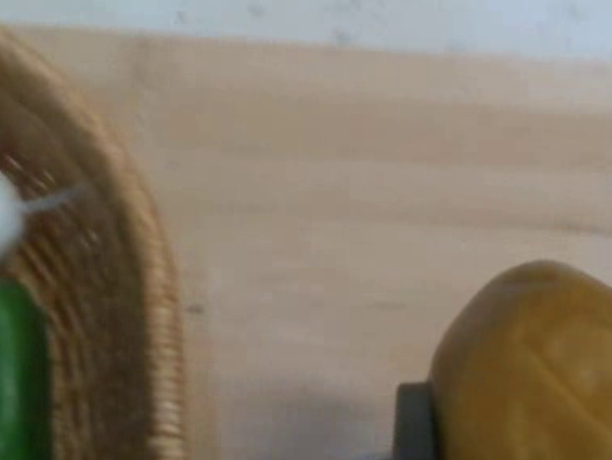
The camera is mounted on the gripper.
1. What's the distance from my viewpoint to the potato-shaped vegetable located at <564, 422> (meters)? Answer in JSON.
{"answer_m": 0.151}
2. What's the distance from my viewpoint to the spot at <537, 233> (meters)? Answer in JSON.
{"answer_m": 0.341}
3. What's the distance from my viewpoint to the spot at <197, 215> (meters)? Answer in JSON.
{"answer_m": 0.342}
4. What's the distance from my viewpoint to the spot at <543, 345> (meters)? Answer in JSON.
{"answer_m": 0.161}
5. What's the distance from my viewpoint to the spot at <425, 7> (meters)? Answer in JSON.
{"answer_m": 0.373}
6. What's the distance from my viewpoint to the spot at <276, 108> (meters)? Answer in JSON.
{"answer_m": 0.357}
